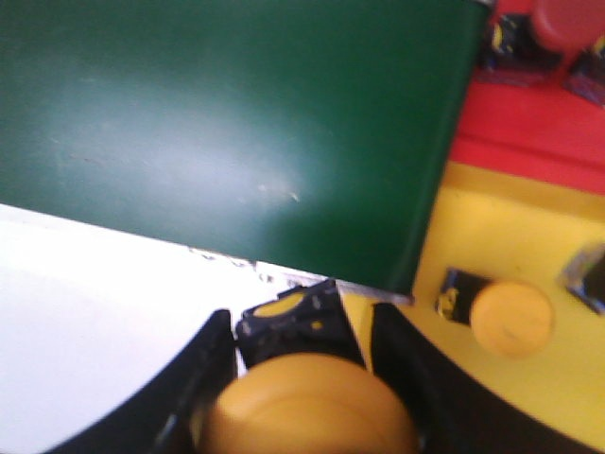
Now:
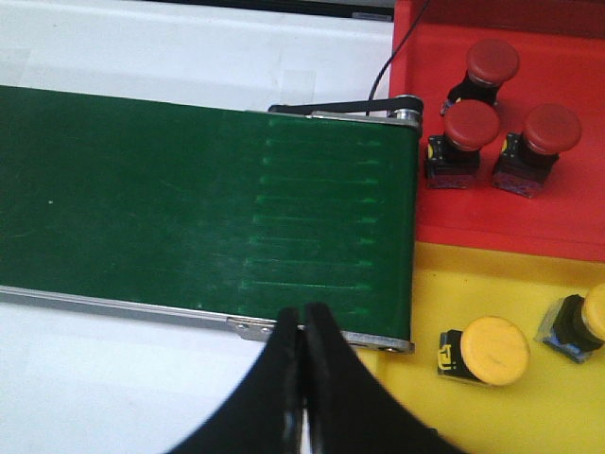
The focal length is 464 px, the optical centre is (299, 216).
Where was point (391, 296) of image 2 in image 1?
[403, 241]
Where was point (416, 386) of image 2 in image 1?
hidden
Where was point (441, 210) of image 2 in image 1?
[489, 112]
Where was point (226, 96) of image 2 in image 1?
out of view
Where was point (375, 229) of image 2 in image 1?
[400, 151]
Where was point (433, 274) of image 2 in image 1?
[458, 195]
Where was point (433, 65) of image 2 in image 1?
out of view
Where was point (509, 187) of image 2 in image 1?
[583, 94]
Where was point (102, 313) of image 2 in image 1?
hidden
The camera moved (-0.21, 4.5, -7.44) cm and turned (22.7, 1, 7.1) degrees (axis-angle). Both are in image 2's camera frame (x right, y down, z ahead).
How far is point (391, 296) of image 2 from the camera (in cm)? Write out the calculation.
In image 1: (403, 241)
Lens distortion: small
Corrected for the turn = (403, 241) rotated by (-22.7, -1, -7.1) degrees = (419, 424)
Disparity in y = 424 − 296 = 128 px
Pixels from centre = 424 − 216 = 208 px
Depth = (focal length × move down − pixels from centre × move ahead) ÷ disparity = (464 × 4.5 − 208 × (-7.44)) ÷ 128 = (2088 − (-1547.52)) ÷ 128 = 3635.52 ÷ 128 = 28.4 cm
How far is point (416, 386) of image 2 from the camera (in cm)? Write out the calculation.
In image 1: hidden, so can't triangulate
Estimated depth ≈ 32.7 cm
